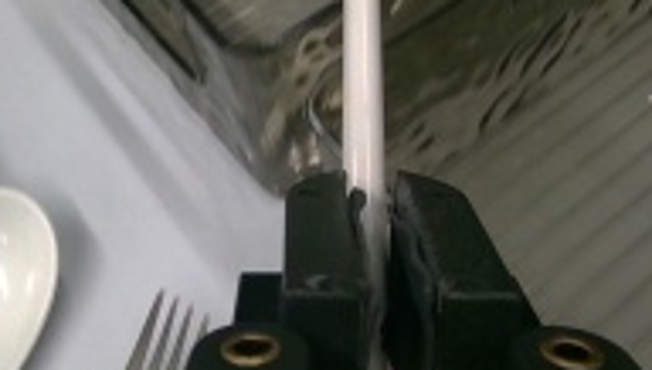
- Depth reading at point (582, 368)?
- 68 millimeters
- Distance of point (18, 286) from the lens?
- 225 millimeters
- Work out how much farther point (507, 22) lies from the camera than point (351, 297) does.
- 136 millimeters
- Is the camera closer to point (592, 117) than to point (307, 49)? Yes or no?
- no
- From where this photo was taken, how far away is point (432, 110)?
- 219 millimeters
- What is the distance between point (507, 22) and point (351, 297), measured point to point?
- 155 millimeters
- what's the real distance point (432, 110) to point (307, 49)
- 50 millimeters
